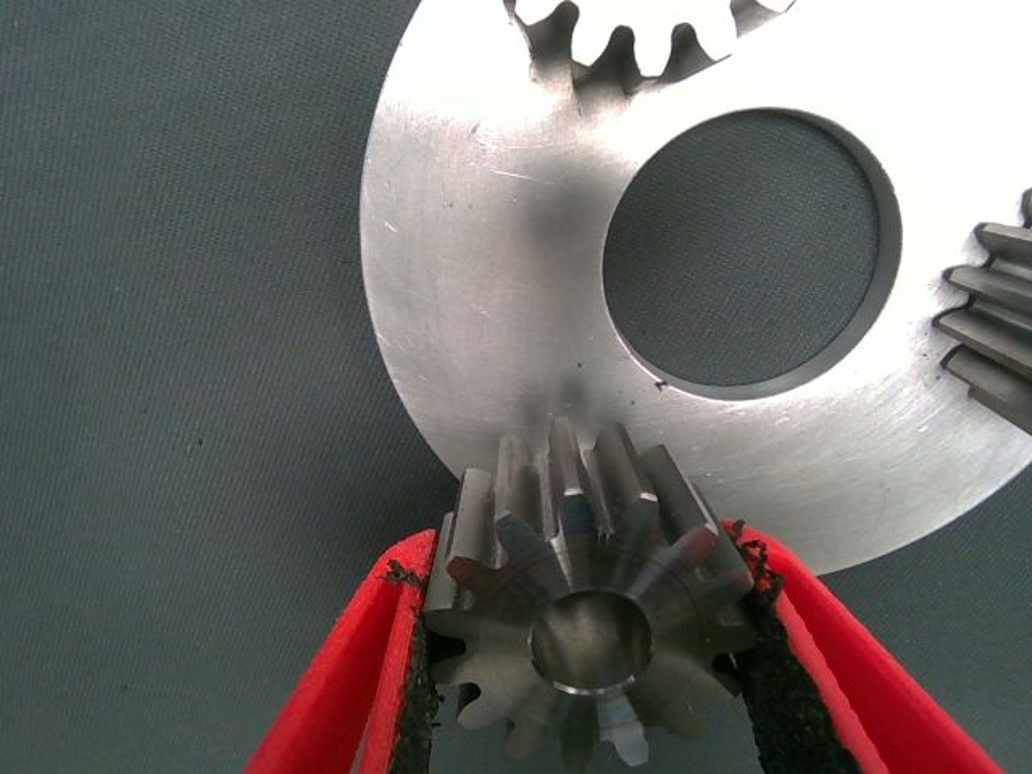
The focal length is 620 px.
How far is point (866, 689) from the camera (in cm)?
6.5
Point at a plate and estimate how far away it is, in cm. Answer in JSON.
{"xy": [486, 323], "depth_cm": 11.4}
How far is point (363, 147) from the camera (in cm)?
11.0
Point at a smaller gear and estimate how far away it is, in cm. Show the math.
Pixel: (586, 623)
Edge pixels: (434, 565), (749, 626)
Span in the image = √((749 − 434)² + (626 − 565)²) = 321 px
True span ≈ 4.1 cm
Depth = focal length × true span ÷ span in the image = 620 × 4.1 ÷ 321 = 7.9 cm
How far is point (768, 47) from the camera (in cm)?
9.5
